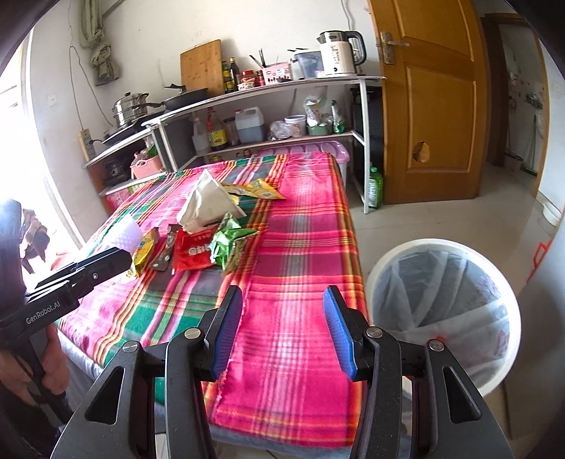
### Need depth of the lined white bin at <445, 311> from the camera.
approx. 296 mm

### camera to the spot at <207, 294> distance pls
approx. 220 mm

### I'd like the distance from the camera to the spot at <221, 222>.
approx. 290 mm

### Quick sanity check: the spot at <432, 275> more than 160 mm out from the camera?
yes

